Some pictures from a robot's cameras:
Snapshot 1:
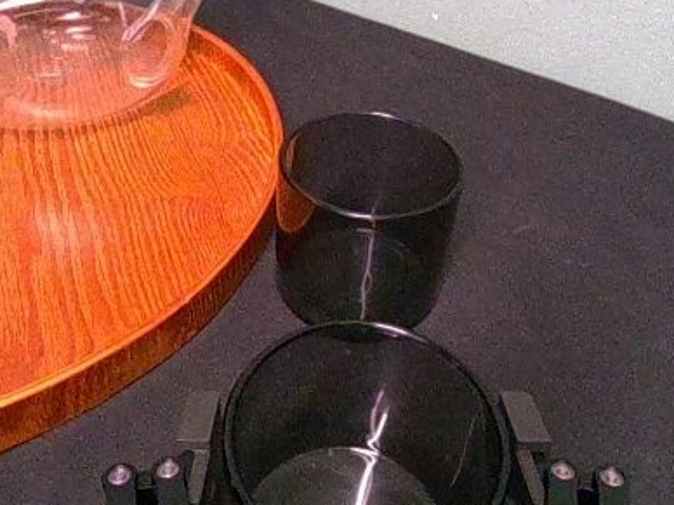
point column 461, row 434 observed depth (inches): 7.3
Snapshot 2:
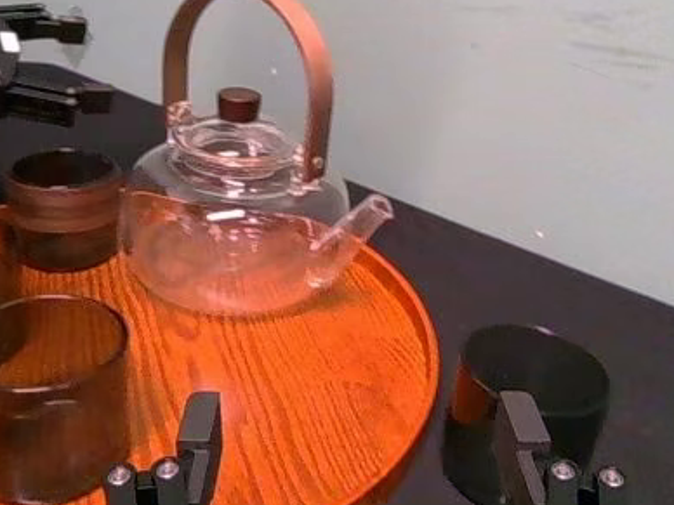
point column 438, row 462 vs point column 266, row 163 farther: point column 266, row 163
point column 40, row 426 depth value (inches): 10.0
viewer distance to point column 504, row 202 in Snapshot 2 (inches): 21.3
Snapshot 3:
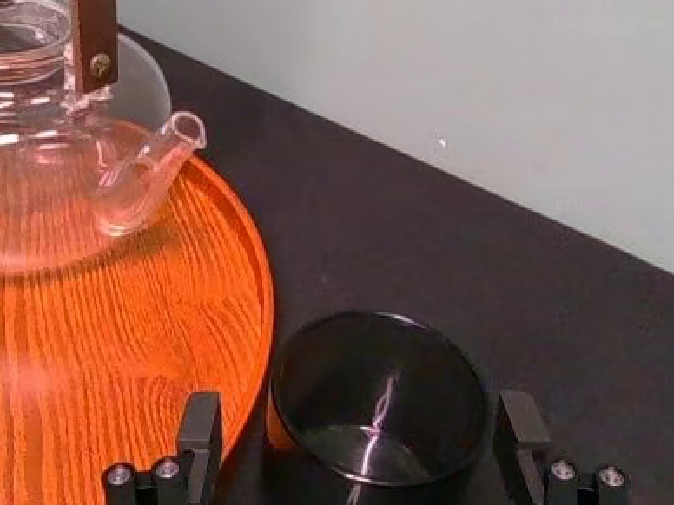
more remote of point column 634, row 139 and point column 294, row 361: point column 634, row 139
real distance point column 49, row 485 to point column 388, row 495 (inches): 4.5
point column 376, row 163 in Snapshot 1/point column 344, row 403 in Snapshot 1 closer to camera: point column 344, row 403 in Snapshot 1
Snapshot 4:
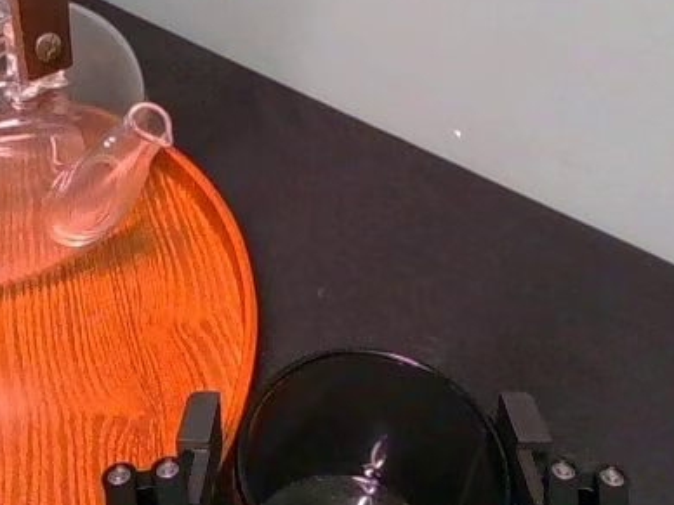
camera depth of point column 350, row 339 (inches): 10.6
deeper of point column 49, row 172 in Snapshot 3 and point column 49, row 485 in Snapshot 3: point column 49, row 172 in Snapshot 3
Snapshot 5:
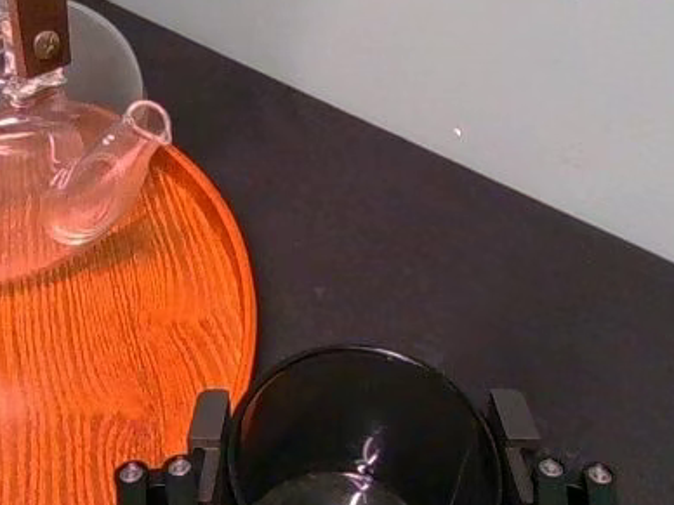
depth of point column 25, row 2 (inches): 7.9
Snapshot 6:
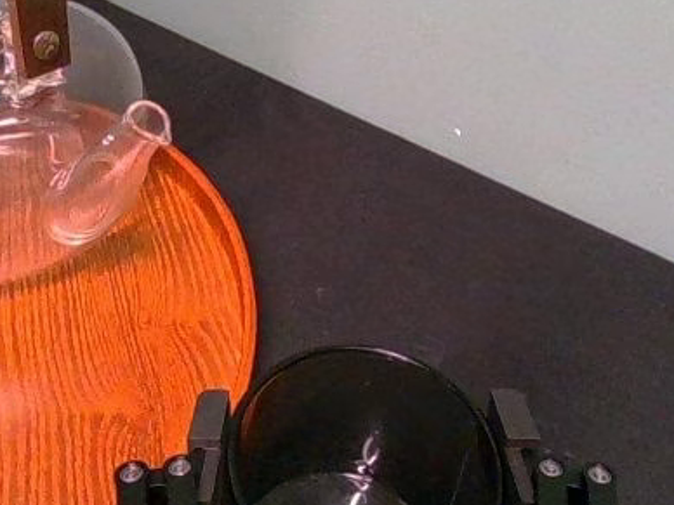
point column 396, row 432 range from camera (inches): 7.6
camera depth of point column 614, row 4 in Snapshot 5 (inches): 11.7
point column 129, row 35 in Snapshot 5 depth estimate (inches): 17.8
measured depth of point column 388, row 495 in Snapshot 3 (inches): 7.1
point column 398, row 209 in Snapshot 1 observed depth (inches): 11.1
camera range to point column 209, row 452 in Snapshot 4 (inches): 6.4
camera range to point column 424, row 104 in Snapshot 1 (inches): 15.1
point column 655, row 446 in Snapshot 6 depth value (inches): 9.7
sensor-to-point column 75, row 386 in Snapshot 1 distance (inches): 8.3
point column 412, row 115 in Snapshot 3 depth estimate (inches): 16.8
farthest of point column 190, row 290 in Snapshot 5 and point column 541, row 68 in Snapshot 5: point column 541, row 68 in Snapshot 5
